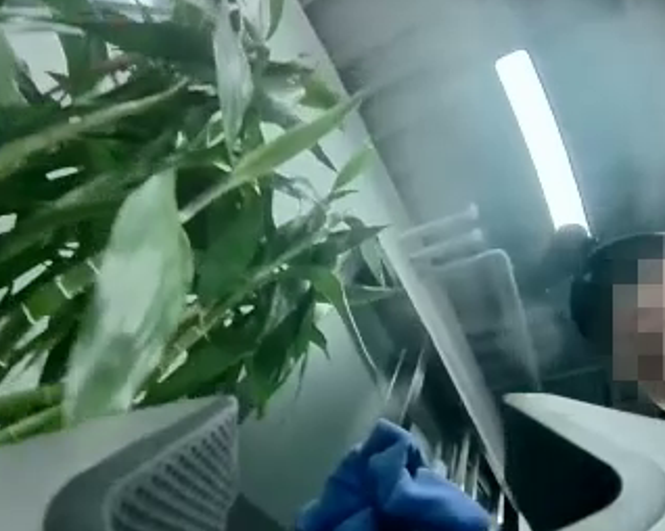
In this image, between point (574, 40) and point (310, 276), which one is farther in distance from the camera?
point (574, 40)

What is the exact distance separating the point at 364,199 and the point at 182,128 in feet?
5.13

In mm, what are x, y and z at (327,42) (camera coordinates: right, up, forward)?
(-79, 1600, 1985)

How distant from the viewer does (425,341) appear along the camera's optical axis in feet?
5.78

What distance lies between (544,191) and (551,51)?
35.76 inches

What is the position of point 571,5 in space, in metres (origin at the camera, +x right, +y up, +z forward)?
(1.389, 1.577, 1.210)

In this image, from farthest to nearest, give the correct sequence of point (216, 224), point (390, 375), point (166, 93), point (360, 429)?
point (390, 375) > point (360, 429) > point (216, 224) > point (166, 93)

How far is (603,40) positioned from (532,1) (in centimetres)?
51.0

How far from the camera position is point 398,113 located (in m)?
2.03

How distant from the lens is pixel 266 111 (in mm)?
335

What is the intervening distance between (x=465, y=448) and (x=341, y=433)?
1195mm

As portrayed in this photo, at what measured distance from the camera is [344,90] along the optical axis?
2072mm

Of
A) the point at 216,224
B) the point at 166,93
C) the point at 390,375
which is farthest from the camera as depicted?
the point at 390,375

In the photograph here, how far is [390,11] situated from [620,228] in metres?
2.21

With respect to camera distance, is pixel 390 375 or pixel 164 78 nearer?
pixel 164 78

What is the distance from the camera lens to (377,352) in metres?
1.59

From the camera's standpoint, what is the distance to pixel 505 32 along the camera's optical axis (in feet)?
4.83

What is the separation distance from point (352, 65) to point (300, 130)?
211.2 cm

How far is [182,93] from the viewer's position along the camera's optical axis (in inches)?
10.90

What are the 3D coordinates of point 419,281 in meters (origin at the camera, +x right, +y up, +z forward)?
(0.582, -0.110, 2.072)

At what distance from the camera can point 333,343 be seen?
134.6 centimetres

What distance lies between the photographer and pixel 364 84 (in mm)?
2023
